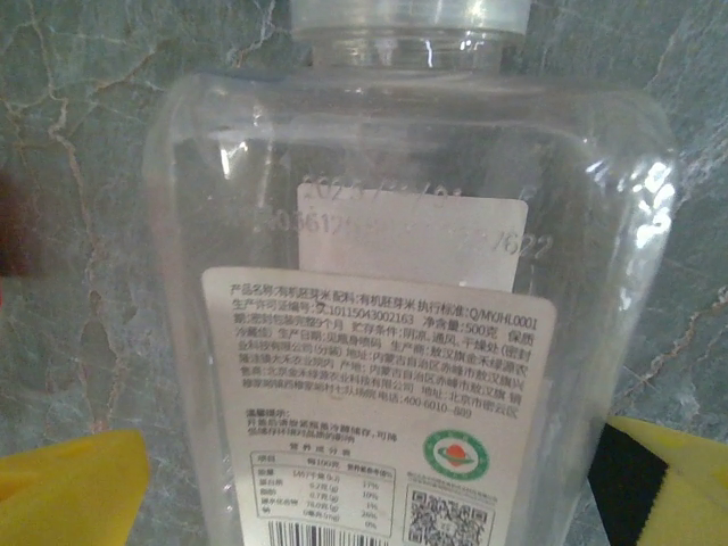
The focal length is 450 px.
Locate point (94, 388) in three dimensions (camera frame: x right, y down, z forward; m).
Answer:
(-0.108, 0.047, 0.181)

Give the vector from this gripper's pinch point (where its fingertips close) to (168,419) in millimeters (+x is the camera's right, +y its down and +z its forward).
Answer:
(-77, 24, 85)

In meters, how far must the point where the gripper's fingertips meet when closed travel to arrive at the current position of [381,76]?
0.081

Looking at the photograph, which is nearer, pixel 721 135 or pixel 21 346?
pixel 721 135

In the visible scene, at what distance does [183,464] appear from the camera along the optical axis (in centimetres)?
18.9

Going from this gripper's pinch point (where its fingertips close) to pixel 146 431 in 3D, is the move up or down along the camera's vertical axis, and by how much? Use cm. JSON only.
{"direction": "down", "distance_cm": 3.1}

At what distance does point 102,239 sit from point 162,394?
6.4 centimetres

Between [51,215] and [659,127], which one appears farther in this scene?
[51,215]

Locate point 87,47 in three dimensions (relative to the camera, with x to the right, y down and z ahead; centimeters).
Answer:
(-7.5, -6.2, 12.2)

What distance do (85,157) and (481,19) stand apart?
0.119m

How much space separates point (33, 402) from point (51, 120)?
129 mm

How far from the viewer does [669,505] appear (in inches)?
2.71

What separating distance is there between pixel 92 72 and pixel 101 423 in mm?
142

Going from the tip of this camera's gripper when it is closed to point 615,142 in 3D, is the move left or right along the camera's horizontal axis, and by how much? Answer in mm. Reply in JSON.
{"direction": "right", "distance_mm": 55}

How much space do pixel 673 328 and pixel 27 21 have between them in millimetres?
195

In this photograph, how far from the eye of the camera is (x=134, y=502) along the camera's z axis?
9.0 cm

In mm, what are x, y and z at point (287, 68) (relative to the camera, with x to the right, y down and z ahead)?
(-18, -52, 113)

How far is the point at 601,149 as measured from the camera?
0.096m

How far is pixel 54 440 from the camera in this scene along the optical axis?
0.666ft

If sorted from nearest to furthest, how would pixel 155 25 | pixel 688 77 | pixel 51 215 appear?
pixel 688 77 < pixel 155 25 < pixel 51 215

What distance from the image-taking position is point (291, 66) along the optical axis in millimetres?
112

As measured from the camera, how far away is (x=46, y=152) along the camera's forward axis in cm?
13.9

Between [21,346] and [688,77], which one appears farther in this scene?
[21,346]

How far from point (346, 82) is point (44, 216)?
0.381 ft

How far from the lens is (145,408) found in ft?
0.589

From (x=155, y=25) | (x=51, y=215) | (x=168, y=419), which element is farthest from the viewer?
(x=168, y=419)

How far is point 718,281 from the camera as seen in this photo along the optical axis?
0.111 metres
